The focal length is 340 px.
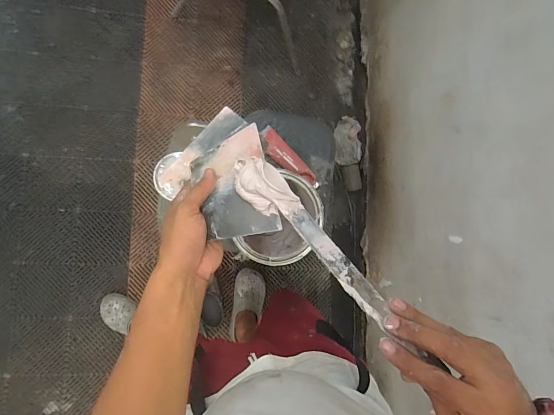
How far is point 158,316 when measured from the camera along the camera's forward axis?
13.59 inches

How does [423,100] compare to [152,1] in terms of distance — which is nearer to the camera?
[423,100]

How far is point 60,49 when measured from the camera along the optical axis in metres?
1.30

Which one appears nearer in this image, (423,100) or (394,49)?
(423,100)

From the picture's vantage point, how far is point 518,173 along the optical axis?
76.7 centimetres

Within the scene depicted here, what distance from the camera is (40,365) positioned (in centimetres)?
122.3

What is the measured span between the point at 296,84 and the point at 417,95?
509 mm

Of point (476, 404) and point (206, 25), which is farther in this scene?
point (206, 25)

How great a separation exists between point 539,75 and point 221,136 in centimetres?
65.8

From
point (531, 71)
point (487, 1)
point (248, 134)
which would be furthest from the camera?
point (487, 1)

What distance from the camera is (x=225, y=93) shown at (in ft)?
4.57

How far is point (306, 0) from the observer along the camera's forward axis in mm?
1397

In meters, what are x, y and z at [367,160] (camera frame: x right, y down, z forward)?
(0.402, -0.213, 1.545)

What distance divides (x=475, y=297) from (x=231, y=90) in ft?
3.62

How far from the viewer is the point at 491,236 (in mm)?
814

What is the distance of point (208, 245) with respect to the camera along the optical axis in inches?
15.78

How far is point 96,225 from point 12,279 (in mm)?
356

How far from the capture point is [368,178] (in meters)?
1.53

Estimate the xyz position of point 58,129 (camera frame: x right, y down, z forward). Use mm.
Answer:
(-856, -306, 1289)

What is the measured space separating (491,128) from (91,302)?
140.1cm

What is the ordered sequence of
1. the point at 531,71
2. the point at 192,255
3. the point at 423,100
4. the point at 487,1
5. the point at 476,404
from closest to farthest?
1. the point at 476,404
2. the point at 192,255
3. the point at 531,71
4. the point at 487,1
5. the point at 423,100

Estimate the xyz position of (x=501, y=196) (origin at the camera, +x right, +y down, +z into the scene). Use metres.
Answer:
(0.505, -0.027, 0.802)

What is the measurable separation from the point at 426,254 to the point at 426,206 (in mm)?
149
